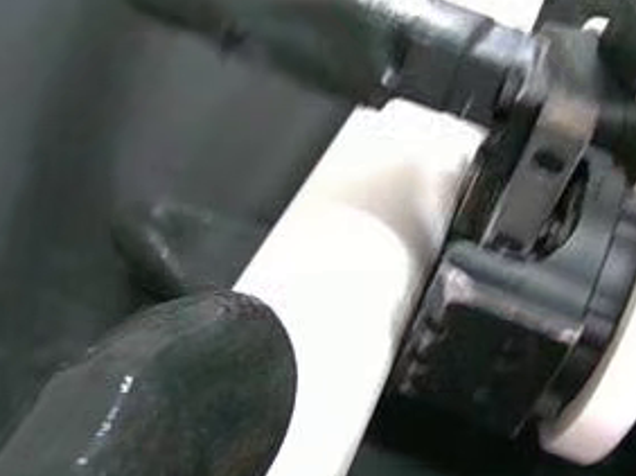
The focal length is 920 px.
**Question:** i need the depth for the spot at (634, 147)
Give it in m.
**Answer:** It's about 0.192 m away.

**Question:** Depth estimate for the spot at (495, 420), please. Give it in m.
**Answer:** It's about 0.181 m away.

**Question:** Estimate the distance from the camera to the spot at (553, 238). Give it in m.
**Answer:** About 0.178 m from the camera.

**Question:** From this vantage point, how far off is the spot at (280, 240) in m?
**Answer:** The depth is 0.196 m.

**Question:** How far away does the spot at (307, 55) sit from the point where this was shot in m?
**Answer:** About 0.170 m from the camera.

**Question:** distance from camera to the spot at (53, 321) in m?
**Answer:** Somewhere near 0.194 m.

